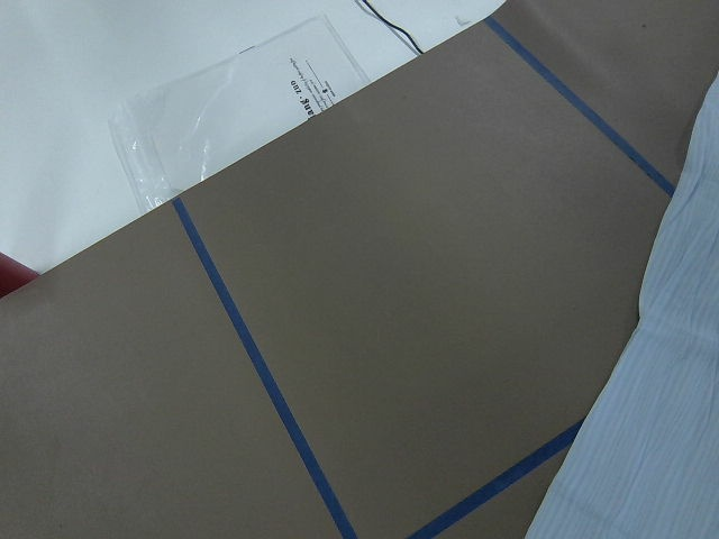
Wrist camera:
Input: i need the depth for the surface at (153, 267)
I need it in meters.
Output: Approx. 0.527 m.
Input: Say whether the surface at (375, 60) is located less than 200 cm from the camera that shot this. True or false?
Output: True.
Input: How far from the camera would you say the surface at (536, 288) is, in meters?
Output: Approx. 0.462 m.
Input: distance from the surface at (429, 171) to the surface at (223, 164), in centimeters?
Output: Approx. 30.5 cm.
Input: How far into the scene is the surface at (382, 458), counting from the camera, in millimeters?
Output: Approx. 426 mm.
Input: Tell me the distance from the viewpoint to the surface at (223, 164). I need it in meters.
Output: Approx. 0.692 m.
